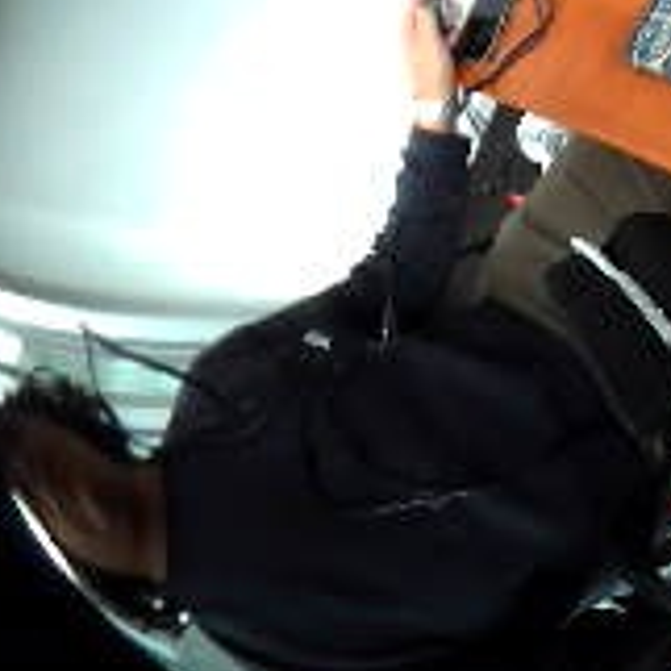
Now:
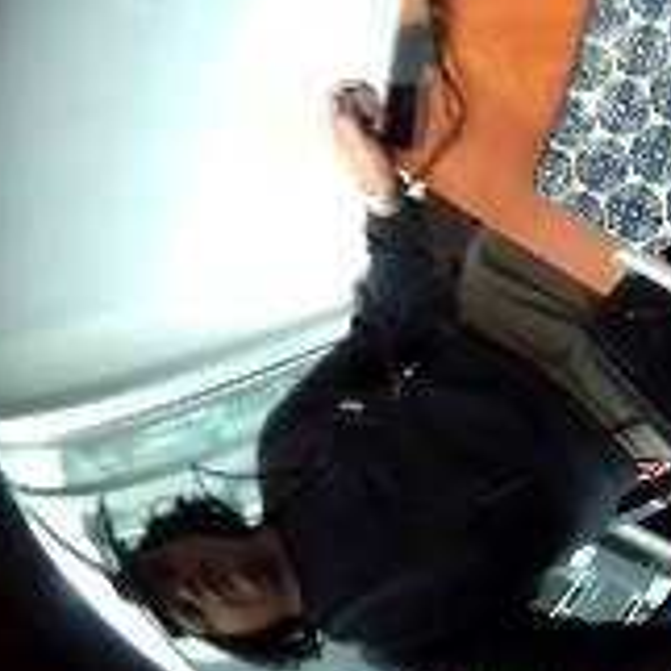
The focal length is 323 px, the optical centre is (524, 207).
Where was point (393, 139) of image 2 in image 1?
[465, 53]
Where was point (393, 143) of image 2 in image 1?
[464, 55]
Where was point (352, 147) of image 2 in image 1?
[422, 46]
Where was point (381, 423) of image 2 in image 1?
[348, 369]
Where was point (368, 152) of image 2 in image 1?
[438, 54]
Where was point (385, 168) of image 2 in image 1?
[448, 77]
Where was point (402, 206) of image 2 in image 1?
[447, 127]
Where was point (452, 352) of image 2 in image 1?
[460, 316]
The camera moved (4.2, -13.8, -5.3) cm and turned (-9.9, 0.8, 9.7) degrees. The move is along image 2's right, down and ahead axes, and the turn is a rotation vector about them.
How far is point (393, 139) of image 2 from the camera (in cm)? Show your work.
Match in image 1: (465, 53)
Lens distortion: too large to triangulate
Depth by eye ≈ 37.0 cm
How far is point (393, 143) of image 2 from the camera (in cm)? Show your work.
Match in image 1: (464, 55)
Lens distortion: too large to triangulate
Depth by eye ≈ 37.2 cm
